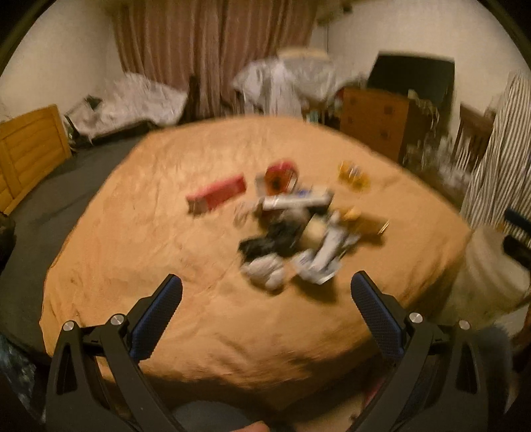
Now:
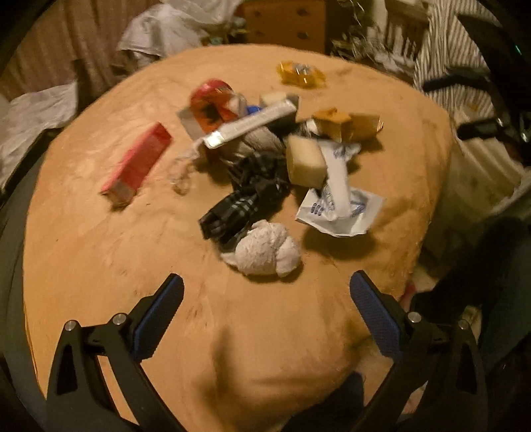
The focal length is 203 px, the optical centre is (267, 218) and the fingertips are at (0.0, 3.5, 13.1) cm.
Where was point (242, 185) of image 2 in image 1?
[272, 235]
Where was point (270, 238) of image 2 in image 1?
[269, 264]
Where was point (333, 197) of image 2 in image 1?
[317, 257]
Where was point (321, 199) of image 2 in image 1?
[310, 257]
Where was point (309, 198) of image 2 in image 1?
[304, 253]
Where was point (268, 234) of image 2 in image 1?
[269, 262]
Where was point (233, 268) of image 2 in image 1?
[244, 273]
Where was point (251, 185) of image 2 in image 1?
[277, 237]
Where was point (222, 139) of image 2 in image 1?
[273, 206]
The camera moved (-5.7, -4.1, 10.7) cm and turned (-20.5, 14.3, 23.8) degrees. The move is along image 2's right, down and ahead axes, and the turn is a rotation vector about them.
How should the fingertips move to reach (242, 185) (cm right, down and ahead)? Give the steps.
Same point in image 1: (272, 235)
Lens distortion: small
With the camera's turn undone = (272, 235) rotated by (20.5, -14.3, -23.8) degrees = (212, 170)
Shift in x = 212 − 242 = -30 px
Pixels from centre = 212 − 267 = -55 px
Depth = (focal length × move right − pixels from centre × move ahead) / shift = (203 × (-5.7) − (-55) × 10.7) / (-30) = (-1157.1 − (-588.5)) / (-30) = -568.6 / (-30) = 19.0 cm
Right of the camera = (x − centre x) × depth / focal length = (242 − 267) × 19.0 / 203 = -2.3 cm
Down from the camera = (y − centre y) × depth / focal length = (185 − 218) × 19.0 / 203 = -3.1 cm
Offset = (right, down, depth) − fingertips = (-2.3, -3.1, 19.0) − (0.0, 3.5, 13.1) = (-2.3, -6.6, 5.9) cm
Between the fingers? no
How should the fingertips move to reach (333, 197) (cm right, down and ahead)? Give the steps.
Same point in image 1: (317, 257)
Lens distortion: small
With the camera's turn undone = (317, 257) rotated by (20.5, -14.3, -23.8) degrees = (263, 173)
Shift in x = 263 − 333 = -70 px
Pixels from centre = 263 − 267 = -4 px
Depth = (focal length × move right − pixels from centre × move ahead) / shift = (203 × (-5.7) − (-4) × 10.7) / (-70) = (-1157.1 − (-42.8)) / (-70) = -1114.3 / (-70) = 15.9 cm
Right of the camera ≈ 5.4 cm
Down from the camera ≈ -1.8 cm
Offset = (right, down, depth) − fingertips = (5.4, -1.8, 15.9) − (0.0, 3.5, 13.1) = (5.4, -5.3, 2.8) cm
Between the fingers? no
